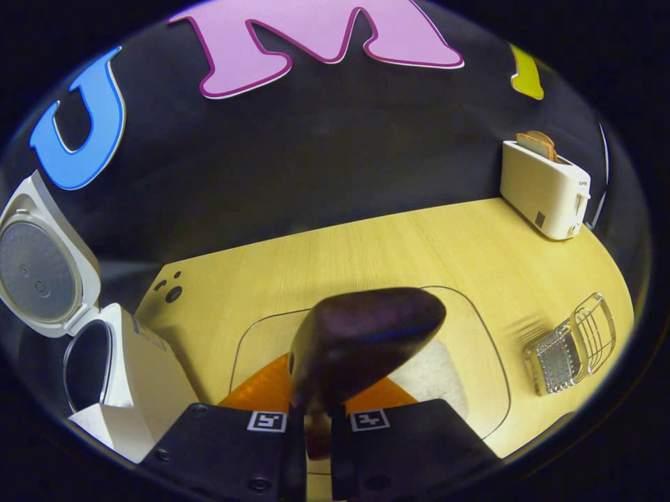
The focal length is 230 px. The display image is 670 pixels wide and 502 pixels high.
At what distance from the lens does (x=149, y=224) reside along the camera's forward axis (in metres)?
0.35

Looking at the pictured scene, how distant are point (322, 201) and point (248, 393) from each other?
0.38 meters

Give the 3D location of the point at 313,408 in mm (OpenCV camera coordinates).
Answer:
(-6, 70, 67)

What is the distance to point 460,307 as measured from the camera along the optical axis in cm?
27.2

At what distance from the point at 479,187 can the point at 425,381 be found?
0.45 metres

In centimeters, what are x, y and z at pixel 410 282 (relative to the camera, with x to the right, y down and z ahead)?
(11.7, 5.4, 32.6)

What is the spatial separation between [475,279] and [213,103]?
476mm

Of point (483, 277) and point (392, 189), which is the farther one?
point (392, 189)

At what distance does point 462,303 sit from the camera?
0.903 feet

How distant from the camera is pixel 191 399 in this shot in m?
0.17

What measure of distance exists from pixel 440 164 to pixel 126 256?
0.73 m

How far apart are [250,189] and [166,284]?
1.188 feet

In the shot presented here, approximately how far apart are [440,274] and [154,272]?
66.5cm

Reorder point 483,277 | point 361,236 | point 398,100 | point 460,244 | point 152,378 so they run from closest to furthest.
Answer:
1. point 152,378
2. point 398,100
3. point 483,277
4. point 460,244
5. point 361,236

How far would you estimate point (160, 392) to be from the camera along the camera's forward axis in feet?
0.41

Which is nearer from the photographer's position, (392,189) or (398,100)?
(398,100)

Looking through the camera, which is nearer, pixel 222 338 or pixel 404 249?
pixel 222 338

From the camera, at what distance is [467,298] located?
277 mm

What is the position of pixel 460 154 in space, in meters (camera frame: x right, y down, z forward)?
(0.248, -0.210, 0.346)

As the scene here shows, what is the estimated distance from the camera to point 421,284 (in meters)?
0.32

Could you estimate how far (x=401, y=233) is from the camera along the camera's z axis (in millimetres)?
417

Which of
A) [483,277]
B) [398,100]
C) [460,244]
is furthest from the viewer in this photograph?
[460,244]

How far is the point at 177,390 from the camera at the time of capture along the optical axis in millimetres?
158
